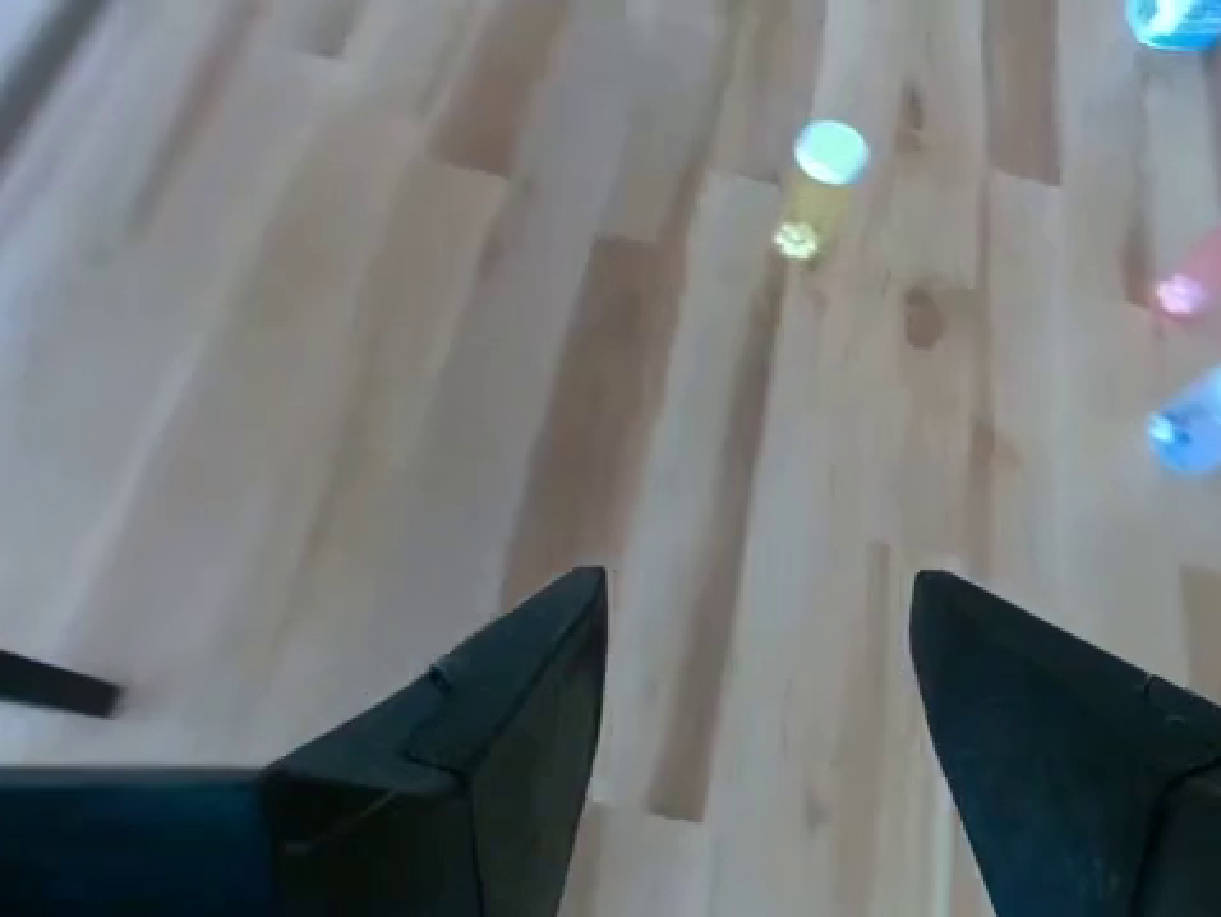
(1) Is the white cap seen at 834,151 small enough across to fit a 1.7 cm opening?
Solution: no
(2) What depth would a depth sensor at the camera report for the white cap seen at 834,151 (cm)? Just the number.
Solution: 32.2
